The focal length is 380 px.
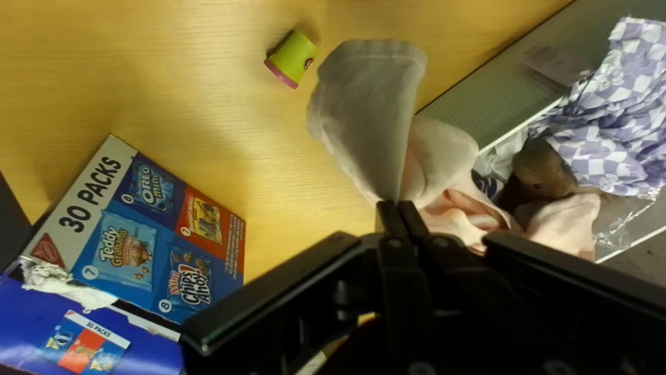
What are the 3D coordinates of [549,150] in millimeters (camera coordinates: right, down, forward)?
(227, -41, 404)

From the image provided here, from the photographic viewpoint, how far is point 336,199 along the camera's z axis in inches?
24.33

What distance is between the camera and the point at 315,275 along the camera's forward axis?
0.108 meters

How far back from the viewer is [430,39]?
0.493 m

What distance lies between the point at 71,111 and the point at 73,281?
248mm

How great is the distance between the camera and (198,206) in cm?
54.6

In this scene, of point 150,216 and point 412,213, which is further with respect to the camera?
point 150,216

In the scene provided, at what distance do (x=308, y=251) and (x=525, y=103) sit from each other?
38.4 centimetres

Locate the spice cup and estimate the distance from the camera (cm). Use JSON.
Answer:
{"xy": [294, 58], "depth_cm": 44.9}

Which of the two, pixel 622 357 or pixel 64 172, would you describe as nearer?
pixel 622 357

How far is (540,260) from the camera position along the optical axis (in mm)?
115

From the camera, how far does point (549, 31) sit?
0.476 meters

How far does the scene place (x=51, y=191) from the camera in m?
0.548

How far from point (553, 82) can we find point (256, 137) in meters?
0.372

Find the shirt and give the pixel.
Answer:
(369, 99)

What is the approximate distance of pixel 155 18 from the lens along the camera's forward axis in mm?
440

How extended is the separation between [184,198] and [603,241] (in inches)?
23.79

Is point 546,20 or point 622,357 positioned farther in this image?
point 546,20

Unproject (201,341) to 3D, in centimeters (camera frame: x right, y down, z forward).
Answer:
(-2.9, 3.3, 8.4)
